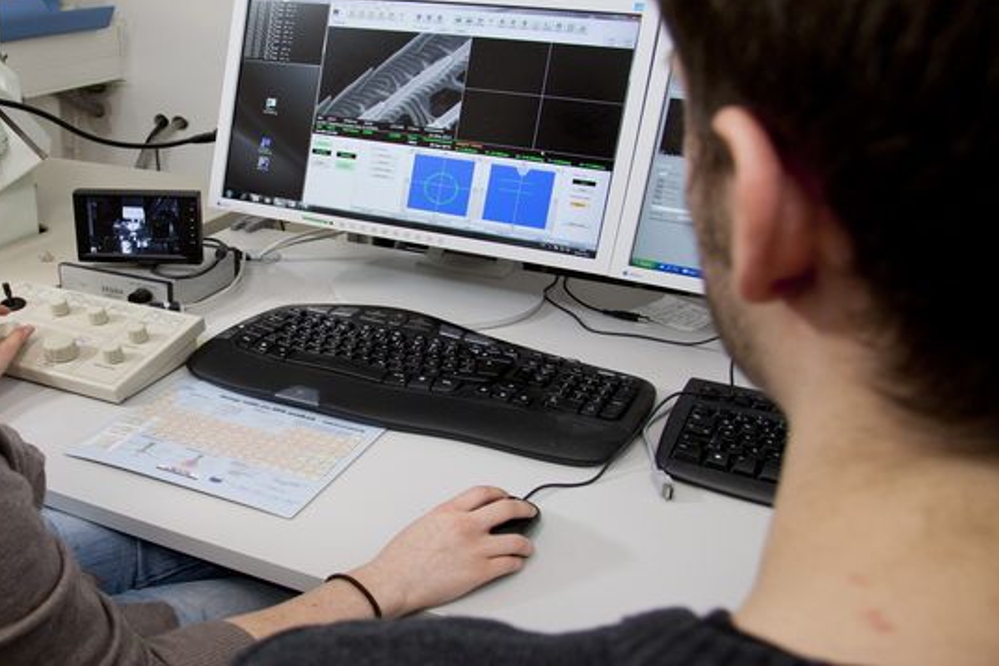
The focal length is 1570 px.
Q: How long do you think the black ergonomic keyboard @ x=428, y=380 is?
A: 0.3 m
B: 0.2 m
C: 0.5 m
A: C: 0.5 m
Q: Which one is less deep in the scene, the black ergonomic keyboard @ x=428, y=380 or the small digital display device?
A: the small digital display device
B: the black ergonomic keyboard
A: B: the black ergonomic keyboard
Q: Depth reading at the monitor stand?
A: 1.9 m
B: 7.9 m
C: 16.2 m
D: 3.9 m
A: A: 1.9 m
